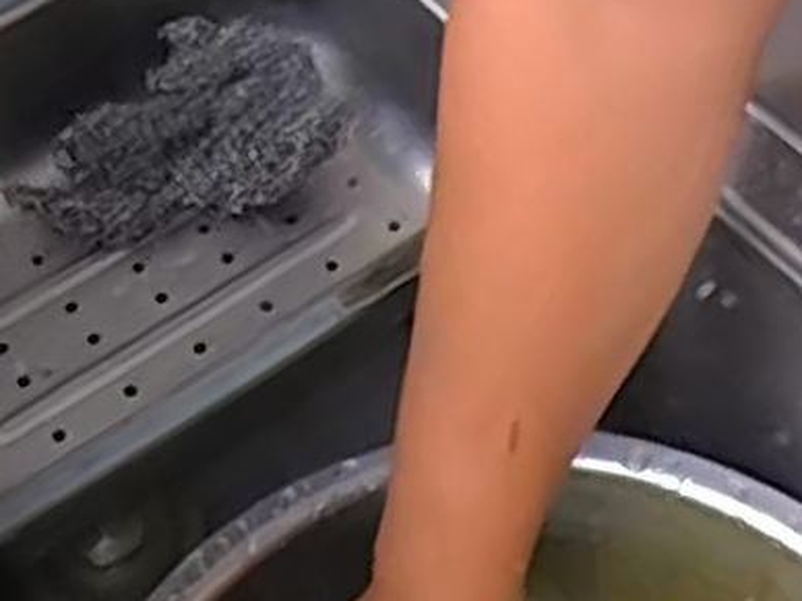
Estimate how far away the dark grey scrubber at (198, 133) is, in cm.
57.1
